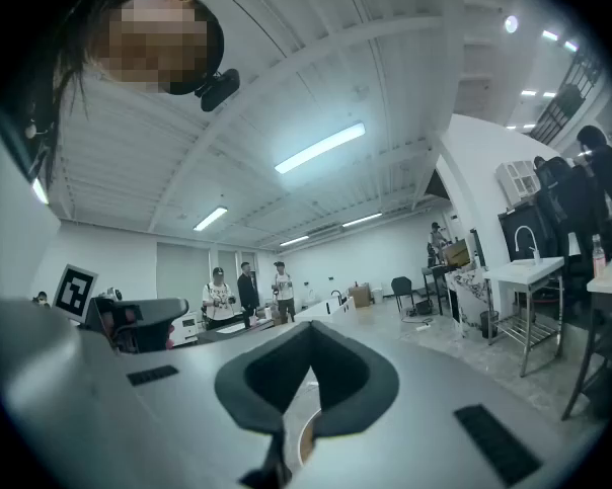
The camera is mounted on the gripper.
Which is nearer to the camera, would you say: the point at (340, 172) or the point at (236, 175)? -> point at (236, 175)
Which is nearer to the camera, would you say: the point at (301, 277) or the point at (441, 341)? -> point at (441, 341)
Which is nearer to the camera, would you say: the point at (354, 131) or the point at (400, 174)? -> point at (354, 131)
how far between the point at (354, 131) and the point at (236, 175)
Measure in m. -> 1.81
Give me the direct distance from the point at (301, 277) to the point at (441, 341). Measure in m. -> 4.87
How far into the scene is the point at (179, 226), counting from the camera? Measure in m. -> 3.15
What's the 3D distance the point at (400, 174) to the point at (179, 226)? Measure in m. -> 5.28
